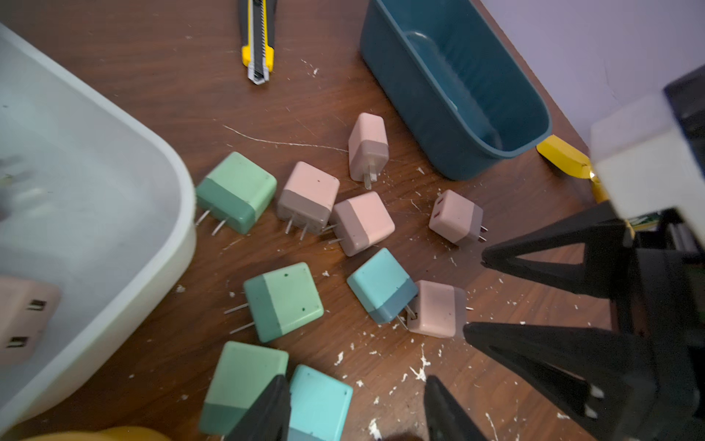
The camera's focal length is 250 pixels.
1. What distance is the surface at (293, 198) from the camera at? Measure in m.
0.196 m
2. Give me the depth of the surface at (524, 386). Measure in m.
0.245 m
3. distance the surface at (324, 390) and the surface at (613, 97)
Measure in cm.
64.0 cm
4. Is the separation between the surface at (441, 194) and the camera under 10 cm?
no
